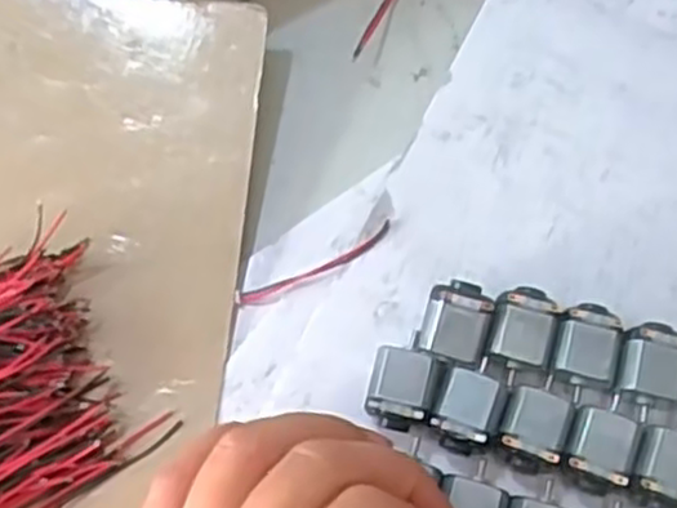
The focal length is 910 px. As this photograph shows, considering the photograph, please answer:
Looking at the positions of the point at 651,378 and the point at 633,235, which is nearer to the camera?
the point at 651,378

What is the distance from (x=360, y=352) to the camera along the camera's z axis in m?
0.278

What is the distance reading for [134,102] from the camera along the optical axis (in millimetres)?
302

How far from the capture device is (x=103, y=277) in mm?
290

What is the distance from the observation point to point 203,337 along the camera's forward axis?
0.284 meters

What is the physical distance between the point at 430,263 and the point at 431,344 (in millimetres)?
33

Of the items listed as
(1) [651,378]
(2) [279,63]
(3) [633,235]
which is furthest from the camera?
(2) [279,63]

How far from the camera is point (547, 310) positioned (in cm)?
26.3

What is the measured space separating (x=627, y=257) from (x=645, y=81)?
0.062m

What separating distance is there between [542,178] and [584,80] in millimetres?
39

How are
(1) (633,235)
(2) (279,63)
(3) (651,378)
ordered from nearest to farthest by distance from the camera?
(3) (651,378) < (1) (633,235) < (2) (279,63)

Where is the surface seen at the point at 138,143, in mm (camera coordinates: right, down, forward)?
(-65, -36, 299)

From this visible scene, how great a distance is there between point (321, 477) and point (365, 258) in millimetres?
92

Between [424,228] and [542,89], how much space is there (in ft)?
0.211

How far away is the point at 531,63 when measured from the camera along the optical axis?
1.002ft

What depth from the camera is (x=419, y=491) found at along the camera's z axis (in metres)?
0.229

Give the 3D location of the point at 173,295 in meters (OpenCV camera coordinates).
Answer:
(-0.052, 0.013, 0.287)

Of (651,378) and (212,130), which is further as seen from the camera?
(212,130)

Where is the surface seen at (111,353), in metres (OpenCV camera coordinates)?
(-0.070, 0.031, 0.284)

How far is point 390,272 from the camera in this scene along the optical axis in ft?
0.936

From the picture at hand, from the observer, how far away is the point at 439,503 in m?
0.232

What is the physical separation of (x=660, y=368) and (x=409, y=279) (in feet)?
0.261

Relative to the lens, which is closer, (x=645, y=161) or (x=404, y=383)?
(x=404, y=383)
